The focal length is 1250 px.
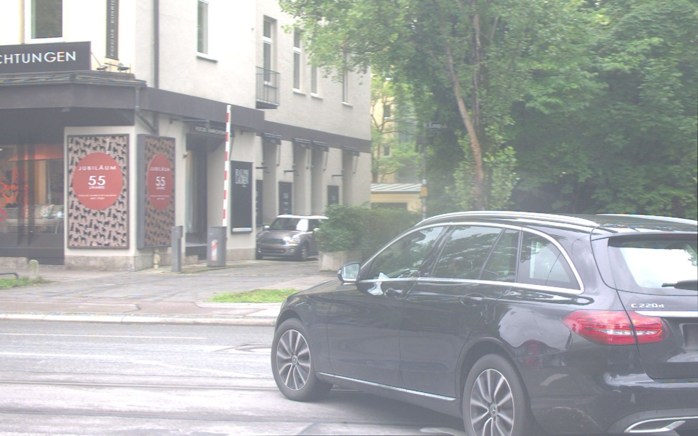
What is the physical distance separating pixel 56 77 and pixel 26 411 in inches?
850

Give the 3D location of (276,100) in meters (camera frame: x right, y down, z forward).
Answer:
(-2.28, -3.64, 40.50)

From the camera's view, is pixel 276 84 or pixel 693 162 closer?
pixel 693 162

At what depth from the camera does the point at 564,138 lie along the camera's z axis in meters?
28.5

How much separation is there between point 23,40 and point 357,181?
65.8ft

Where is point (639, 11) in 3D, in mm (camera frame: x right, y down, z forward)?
(6680, -4569, 28388)

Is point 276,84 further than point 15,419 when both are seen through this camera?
Yes

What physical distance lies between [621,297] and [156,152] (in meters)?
24.9

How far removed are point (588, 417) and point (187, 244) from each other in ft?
79.9

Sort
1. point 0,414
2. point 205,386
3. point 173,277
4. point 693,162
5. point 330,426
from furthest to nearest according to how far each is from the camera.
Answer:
point 173,277 > point 693,162 > point 205,386 > point 0,414 > point 330,426

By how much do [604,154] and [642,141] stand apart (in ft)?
2.97

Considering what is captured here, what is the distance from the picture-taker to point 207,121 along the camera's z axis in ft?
108

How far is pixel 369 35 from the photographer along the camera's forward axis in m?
21.1

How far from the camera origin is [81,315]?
768 inches

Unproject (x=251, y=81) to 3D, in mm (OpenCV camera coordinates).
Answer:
(-2755, -3795, 36107)

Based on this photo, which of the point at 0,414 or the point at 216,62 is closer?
the point at 0,414

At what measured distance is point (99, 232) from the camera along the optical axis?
30.6 meters

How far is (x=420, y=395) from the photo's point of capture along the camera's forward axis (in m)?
8.12

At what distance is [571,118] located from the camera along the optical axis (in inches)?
1120

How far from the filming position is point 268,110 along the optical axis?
36484 mm

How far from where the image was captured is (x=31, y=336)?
15798 mm

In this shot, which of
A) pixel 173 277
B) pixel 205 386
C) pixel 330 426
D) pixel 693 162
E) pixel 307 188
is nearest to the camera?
pixel 330 426

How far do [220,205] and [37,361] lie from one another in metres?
23.0
